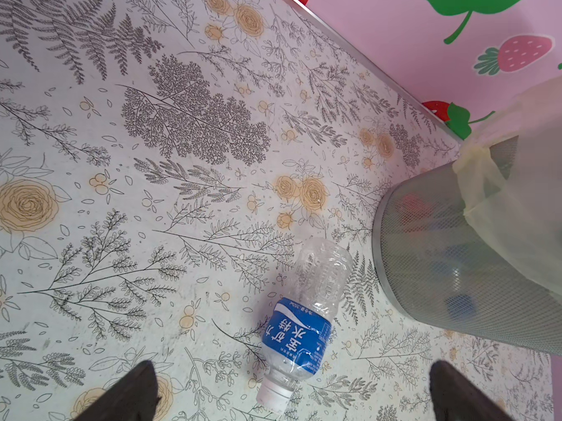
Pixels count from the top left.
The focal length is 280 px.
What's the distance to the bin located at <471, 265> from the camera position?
It's roughly 10.9 inches from the lens.
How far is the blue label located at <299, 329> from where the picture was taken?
Approximately 9.5 inches.
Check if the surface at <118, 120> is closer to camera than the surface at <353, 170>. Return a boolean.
true
